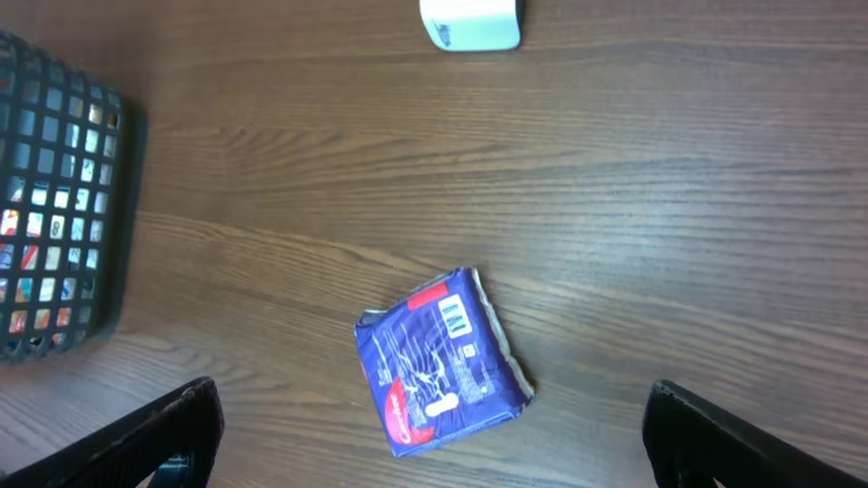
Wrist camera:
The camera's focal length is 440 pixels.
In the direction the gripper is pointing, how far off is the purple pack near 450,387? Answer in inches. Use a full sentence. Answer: Only counting the approach direction, the purple pack near 450,387 is forward of the fingertip plane by 8.1 in.
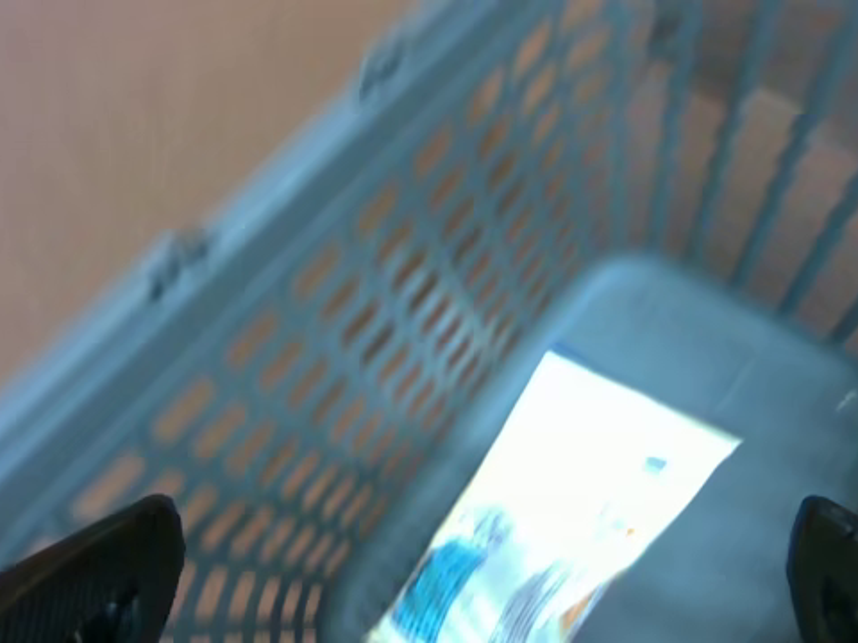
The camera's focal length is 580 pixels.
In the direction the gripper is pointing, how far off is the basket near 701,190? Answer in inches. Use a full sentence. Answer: Only counting the approach direction, the basket near 701,190 is forward of the fingertip plane by 10.5 in.
